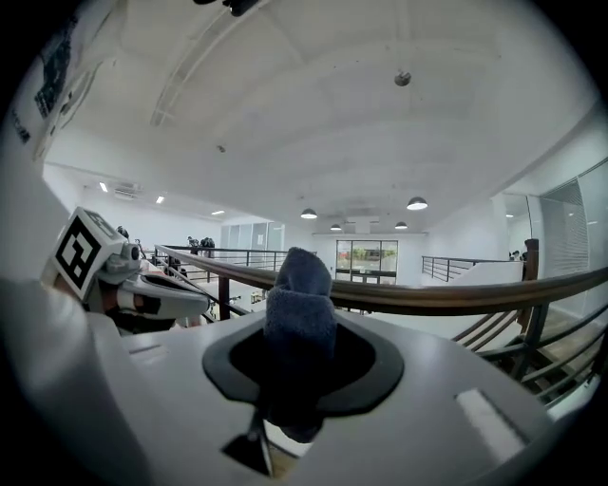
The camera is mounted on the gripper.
Of the point at <335, 268> and the point at <328, 170>, which one is farther from the camera?

Probably the point at <335, 268>.

Say how far the point at <375, 278> is from the point at <363, 251>. (Unit: feet)

They're about 5.4 ft apart.

need distance the point at <411, 202> to the point at <340, 184>
(Unit: feet)

About 7.6 ft.

Work out how far the point at <411, 202> is from the camera's viewpoint. (Unit: feet)

It's 9.7 ft away.

Let me know the depth of the point at <340, 184>. (Unit: feet)

Maybe 14.8 ft.

